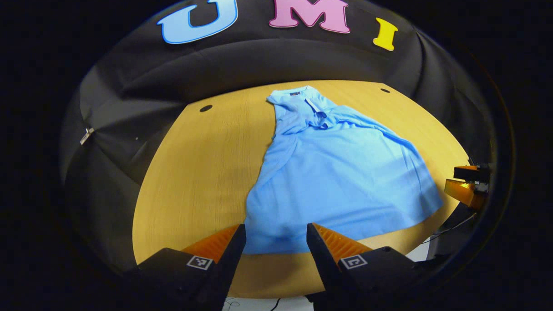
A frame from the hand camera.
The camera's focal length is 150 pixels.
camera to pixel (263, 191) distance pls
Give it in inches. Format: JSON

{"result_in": 9.0}

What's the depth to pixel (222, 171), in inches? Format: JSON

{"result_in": 10.8}

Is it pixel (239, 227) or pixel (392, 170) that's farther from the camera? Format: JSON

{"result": "pixel (392, 170)"}

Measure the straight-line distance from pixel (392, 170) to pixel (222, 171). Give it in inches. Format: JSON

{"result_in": 13.4}

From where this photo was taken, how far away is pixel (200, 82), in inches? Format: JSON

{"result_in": 18.6}

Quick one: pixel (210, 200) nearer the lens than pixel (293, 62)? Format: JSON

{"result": true}

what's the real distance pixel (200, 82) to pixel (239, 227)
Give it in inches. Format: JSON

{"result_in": 24.4}

